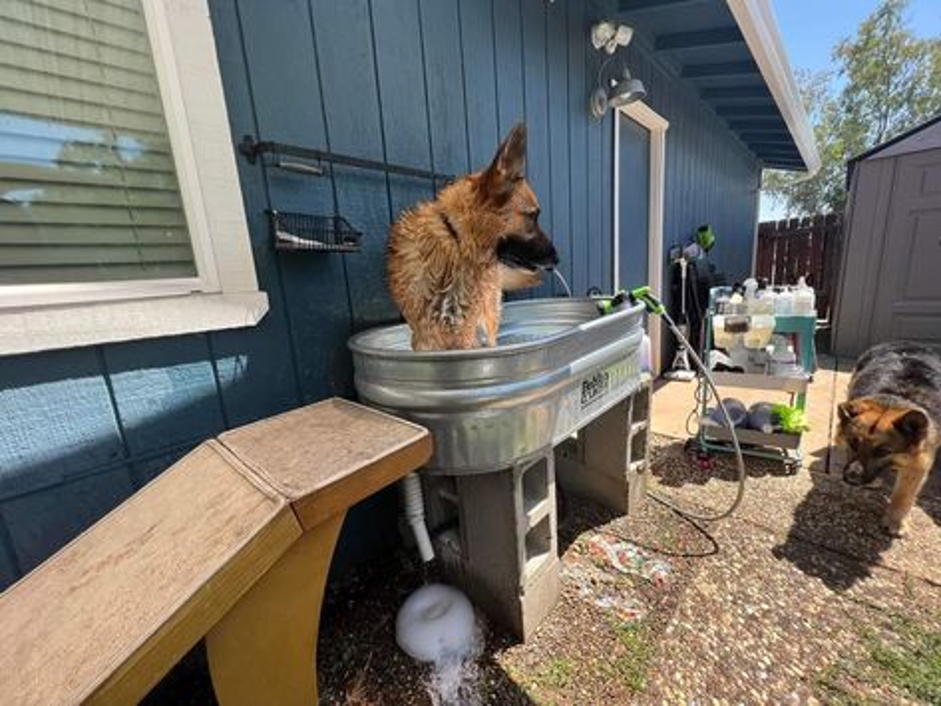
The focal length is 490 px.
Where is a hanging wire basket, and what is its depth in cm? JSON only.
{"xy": [313, 233], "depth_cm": 171.3}
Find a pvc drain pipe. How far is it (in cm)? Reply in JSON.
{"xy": [416, 514], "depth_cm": 163.7}
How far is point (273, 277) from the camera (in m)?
1.706
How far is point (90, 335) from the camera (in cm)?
134.5
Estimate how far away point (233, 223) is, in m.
1.569
